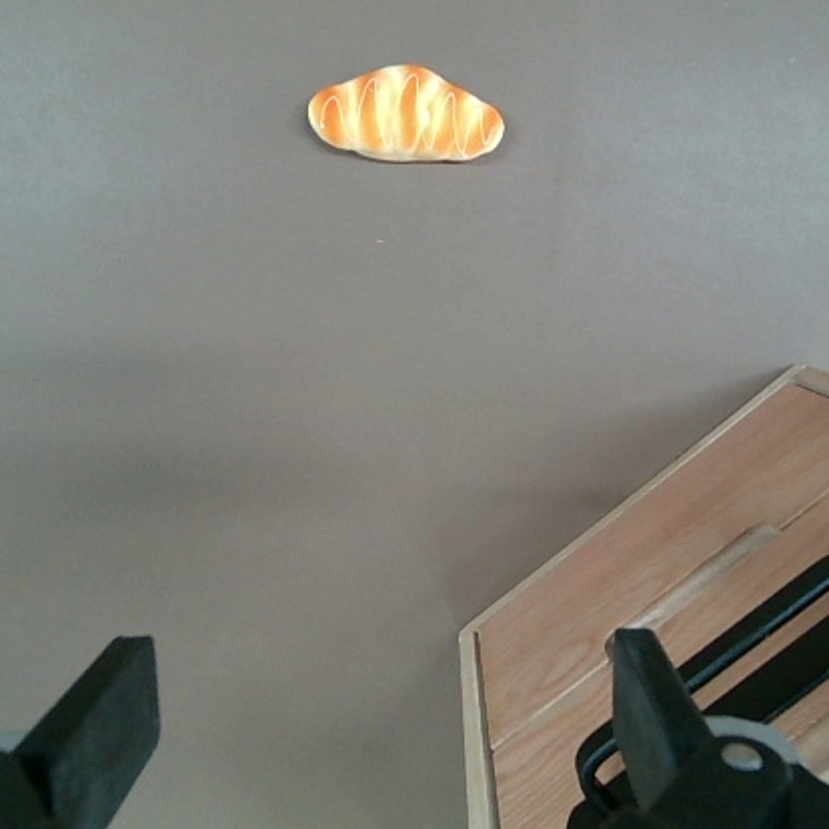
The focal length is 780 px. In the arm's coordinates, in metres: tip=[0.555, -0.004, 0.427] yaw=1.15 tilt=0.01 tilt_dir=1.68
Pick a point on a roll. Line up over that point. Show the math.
Roll: pixel (403, 113)
Where the gripper would land: (416, 336)
Offset right in the image ≈ -0.005 m
Offset up in the image ≈ 0.161 m
Image right, in the arm's axes = (cos(yaw), sin(yaw)) = (cos(1.15), sin(1.15)) = (0.408, 0.913)
Image up, in the arm's axes = (-sin(yaw), cos(yaw)) = (-0.913, 0.408)
Move = offset right · image right + offset up · image up = -0.005 · (0.408, 0.913) + 0.161 · (-0.913, 0.408) = (-0.149, 0.061) m
Target = tip + move = (0.555, -0.004) + (-0.149, 0.061) = (0.406, 0.057) m
Length of the move = √((-0.149)² + 0.061²) = 0.161 m
Lined up before moving (within 0.02 m)? 0.161 ≥ 0.02, so no
